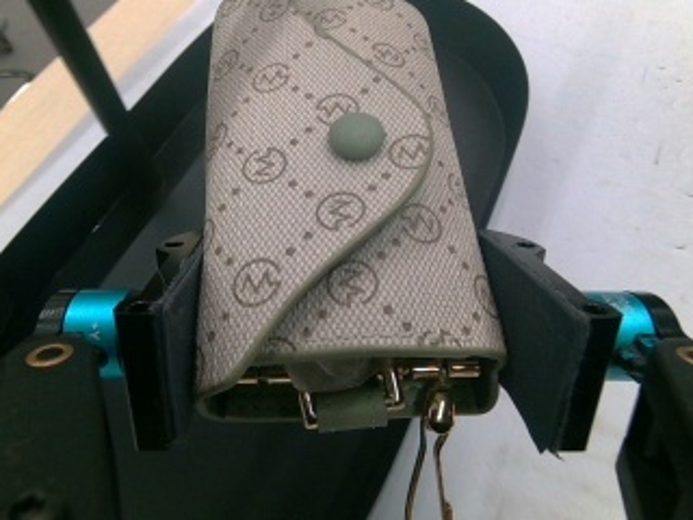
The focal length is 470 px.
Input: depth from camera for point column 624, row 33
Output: approximately 266 mm
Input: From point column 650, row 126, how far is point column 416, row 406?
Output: approximately 217 mm
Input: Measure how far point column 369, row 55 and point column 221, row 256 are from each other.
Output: approximately 53 mm
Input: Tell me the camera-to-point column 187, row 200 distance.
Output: approximately 206 mm
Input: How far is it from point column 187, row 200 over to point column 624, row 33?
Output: approximately 247 mm
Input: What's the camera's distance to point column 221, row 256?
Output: approximately 77 mm
